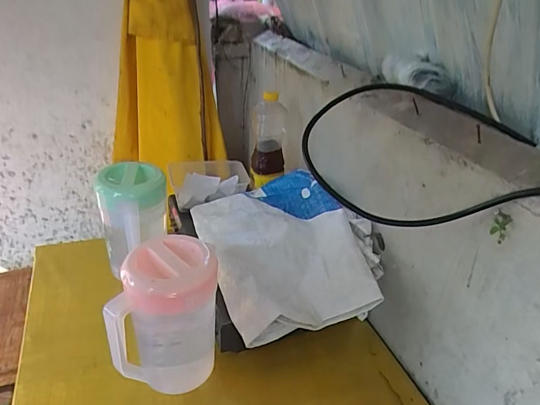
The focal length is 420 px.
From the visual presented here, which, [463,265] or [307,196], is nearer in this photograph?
[463,265]

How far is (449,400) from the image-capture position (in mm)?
631

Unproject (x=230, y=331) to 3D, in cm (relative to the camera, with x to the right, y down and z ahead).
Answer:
(-6.3, 20.7, 67.0)

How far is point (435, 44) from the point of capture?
24.27 inches

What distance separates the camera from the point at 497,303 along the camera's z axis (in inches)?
20.20

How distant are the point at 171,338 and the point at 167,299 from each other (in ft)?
0.45

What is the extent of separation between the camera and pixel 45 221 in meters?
1.28

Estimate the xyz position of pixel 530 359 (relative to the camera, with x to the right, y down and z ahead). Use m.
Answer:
(0.300, 0.181, 0.480)

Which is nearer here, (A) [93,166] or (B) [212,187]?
(B) [212,187]

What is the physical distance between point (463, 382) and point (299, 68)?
2.039 feet

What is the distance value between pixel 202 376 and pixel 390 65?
1.898ft

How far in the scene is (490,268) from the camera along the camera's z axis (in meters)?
0.51

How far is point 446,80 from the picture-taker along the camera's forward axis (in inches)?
24.30

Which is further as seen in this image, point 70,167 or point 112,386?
point 70,167

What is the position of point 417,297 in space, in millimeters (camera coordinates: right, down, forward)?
(235, 152, 664)

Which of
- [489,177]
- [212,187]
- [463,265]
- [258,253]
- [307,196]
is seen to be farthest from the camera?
[212,187]

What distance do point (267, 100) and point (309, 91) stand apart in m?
0.08

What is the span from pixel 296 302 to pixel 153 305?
23.7 cm

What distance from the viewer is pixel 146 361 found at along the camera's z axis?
2.104 ft

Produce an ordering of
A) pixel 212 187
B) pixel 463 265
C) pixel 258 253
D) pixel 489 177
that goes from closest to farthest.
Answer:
pixel 489 177 < pixel 463 265 < pixel 258 253 < pixel 212 187

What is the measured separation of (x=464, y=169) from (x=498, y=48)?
147 millimetres

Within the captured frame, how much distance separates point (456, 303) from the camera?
1.891 ft

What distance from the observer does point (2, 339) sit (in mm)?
1024
